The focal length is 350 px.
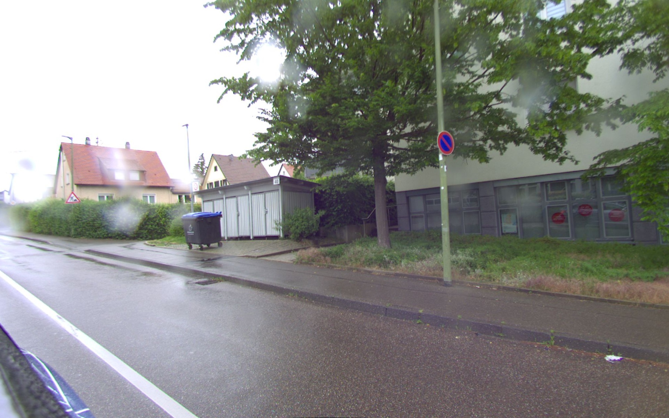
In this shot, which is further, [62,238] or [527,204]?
[62,238]

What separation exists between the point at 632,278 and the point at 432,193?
24.4 ft

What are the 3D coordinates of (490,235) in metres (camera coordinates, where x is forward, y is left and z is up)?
(10.58, -4.92, -0.83)

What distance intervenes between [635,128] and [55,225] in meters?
30.5

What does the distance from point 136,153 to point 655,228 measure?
5061 centimetres

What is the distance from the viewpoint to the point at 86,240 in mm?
20790

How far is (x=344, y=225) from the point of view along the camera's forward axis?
533 inches

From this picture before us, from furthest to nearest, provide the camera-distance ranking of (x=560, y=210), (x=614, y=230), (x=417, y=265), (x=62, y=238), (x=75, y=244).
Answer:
(x=62, y=238), (x=75, y=244), (x=560, y=210), (x=614, y=230), (x=417, y=265)

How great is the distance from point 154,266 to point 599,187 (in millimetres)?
12794

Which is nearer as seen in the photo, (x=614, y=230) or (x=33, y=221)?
(x=614, y=230)

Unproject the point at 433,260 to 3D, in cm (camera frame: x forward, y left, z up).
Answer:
(727, -217, -108)

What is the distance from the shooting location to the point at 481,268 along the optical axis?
6879 millimetres

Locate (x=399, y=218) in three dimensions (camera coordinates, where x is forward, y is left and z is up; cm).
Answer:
(1344, -273, -41)

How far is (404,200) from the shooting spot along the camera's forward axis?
13370mm

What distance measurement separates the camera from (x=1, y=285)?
7.67 m

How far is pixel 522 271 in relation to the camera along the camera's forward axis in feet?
20.5

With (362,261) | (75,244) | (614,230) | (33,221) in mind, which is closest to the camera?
(362,261)

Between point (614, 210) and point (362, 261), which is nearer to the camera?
point (362, 261)

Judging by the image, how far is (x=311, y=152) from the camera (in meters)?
9.54

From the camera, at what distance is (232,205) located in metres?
14.5

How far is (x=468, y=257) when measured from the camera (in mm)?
7352

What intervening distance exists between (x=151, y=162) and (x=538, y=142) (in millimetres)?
47376

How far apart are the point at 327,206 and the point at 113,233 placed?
48.7 feet
